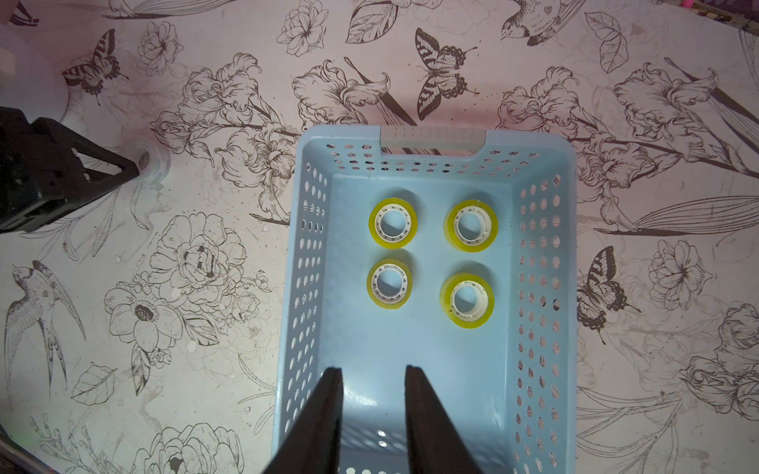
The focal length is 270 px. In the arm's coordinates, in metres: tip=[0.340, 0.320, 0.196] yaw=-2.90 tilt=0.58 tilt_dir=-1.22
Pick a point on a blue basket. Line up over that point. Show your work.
Blue basket: at (499, 371)
Where the gripper would land: (386, 309)
Offset right in the picture ≈ 0.113 m
Offset up in the picture ≈ -0.057 m
Picture right, in the arm's axes = (cos(yaw), sin(yaw)) = (cos(-2.90), sin(-2.90)) = (-0.971, -0.239)
Picture up, in the arm's axes = (-sin(yaw), cos(yaw)) = (0.239, -0.971)
Move = offset right × picture right + offset up × picture up = 0.113 × (-0.971, -0.239) + (-0.057) × (0.239, -0.971) = (-0.123, 0.028) m
Goal = tip + move = (0.340, 0.320) + (-0.123, 0.028) = (0.217, 0.348) m
Distance to move = √((-0.123)² + 0.028²) = 0.126 m
Lined up before the move (within 0.02 m)? 0.126 ≥ 0.02, so no
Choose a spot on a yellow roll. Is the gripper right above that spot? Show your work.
Yellow roll: at (472, 318)
Where the gripper would land: (386, 309)
Offset right in the picture ≈ 0.083 m
Offset up in the picture ≈ -0.006 m
Picture right, in the arm's axes = (cos(yaw), sin(yaw)) = (cos(-2.90), sin(-2.90)) = (-0.971, -0.239)
Picture up, in the arm's axes = (-sin(yaw), cos(yaw)) = (0.239, -0.971)
Move = offset right × picture right + offset up × picture up = 0.083 × (-0.971, -0.239) + (-0.006) × (0.239, -0.971) = (-0.082, -0.014) m
Goal = tip + move = (0.340, 0.320) + (-0.082, -0.014) = (0.258, 0.306) m
Distance to move = √((-0.082)² + (-0.014)²) = 0.083 m
Lined up (within 0.02 m)? 0.083 ≥ 0.02, so no
